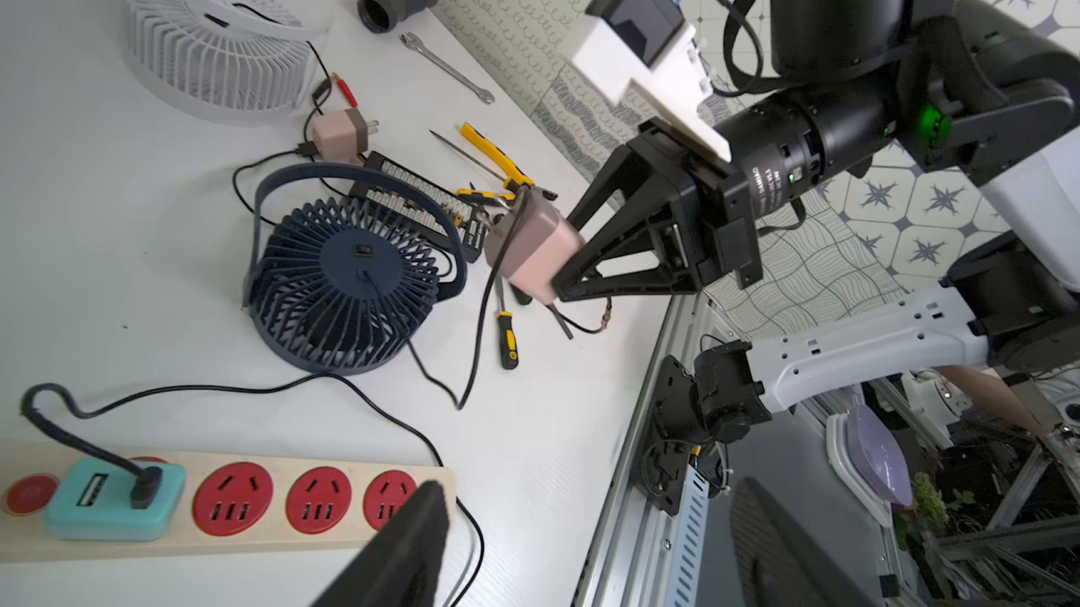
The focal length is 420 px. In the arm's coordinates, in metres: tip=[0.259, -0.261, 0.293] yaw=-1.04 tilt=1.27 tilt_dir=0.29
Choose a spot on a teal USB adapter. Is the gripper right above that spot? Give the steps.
Teal USB adapter: at (115, 499)
Spot straight below the gripper: (320, 605)
Offset right in the picture ≈ -0.112 m
Offset up in the picture ≈ 0.027 m
Picture right, in the arm's axes = (cos(yaw), sin(yaw)) = (cos(-1.04), sin(-1.04)) = (0.506, -0.862)
Picture up, in the arm's axes = (-sin(yaw), cos(yaw)) = (0.862, 0.506)
Move = offset right × picture right + offset up × picture up = -0.112 × (0.506, -0.862) + 0.027 × (0.862, 0.506) = (-0.033, 0.110) m
Target = tip + move = (0.259, -0.261) + (-0.033, 0.110) = (0.226, -0.151) m
Distance to move = √((-0.033)² + 0.110²) = 0.115 m
Lined up (within 0.02 m)? 0.115 ≥ 0.02, so no
